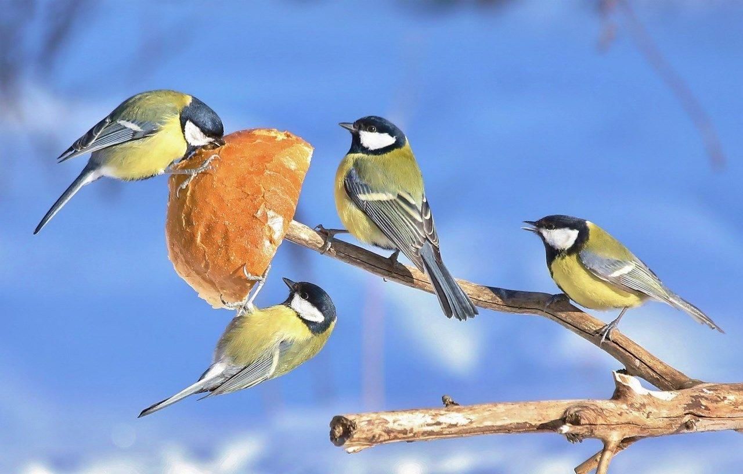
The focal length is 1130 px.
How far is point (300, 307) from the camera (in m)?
0.681
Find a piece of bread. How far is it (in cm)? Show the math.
Location: (235, 210)
Edges: (191, 286), (279, 132)
Apparent span = √((279 − 191)² + (286 − 132)²) = 177 px
Real span ≈ 9.9 cm
Depth = focal length × real span / apparent span = 1130 × 9.9 / 177 = 63.2 cm
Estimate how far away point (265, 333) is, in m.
0.665
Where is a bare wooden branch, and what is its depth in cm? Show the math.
Location: (506, 304)
Edges: (289, 226), (696, 381)
Apparent span = √((696 − 289)² + (381 − 226)²) = 436 px
Real span ≈ 27.5 cm
Depth = focal length × real span / apparent span = 1130 × 27.5 / 436 = 71.3 cm
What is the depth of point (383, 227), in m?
0.691
